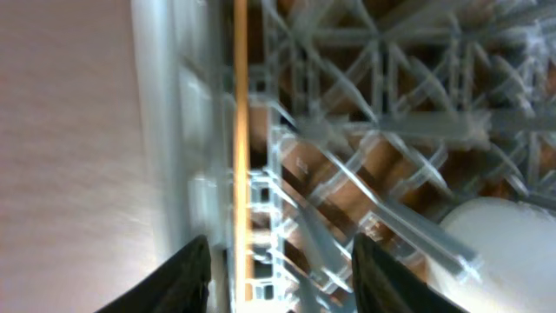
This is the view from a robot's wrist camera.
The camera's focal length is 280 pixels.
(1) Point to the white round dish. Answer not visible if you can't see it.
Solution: (503, 235)
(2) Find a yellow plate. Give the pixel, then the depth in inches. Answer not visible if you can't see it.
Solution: not visible
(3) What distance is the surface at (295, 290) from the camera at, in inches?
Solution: roughly 7.3 inches
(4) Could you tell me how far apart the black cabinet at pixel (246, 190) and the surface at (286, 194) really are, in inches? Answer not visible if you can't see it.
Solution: not visible
